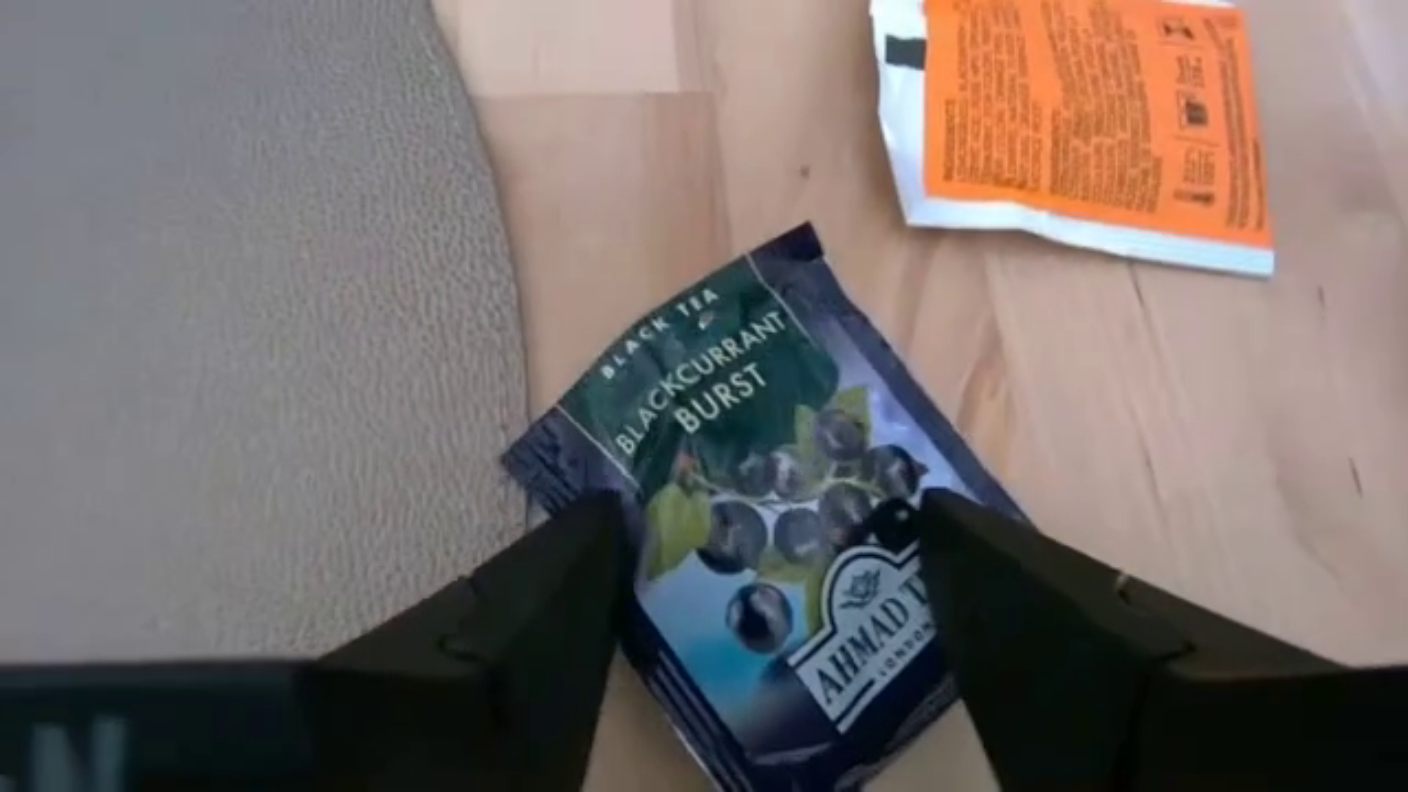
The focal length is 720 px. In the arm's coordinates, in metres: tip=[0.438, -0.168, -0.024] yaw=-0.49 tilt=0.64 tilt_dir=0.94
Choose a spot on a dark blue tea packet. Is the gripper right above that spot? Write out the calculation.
Dark blue tea packet: at (751, 416)
Spot straight below the gripper: (775, 526)
Offset right in the image: about -0.004 m
Offset up in the image: about 0.016 m
Image right, in the arm's axes = (cos(yaw), sin(yaw)) = (cos(-0.49), sin(-0.49)) = (0.882, -0.471)
Image up, in the arm's axes = (-sin(yaw), cos(yaw)) = (0.471, 0.882)
Move = offset right * image right + offset up * image up = -0.004 * (0.882, -0.471) + 0.016 * (0.471, 0.882) = (0.004, 0.016) m
New position = tip + move = (0.438, -0.168) + (0.004, 0.016) = (0.442, -0.152) m
Distance to move = sqrt(0.004^2 + 0.016^2) = 0.016 m
Lined up (within 0.02 m)? 0.016 < 0.02, so yes
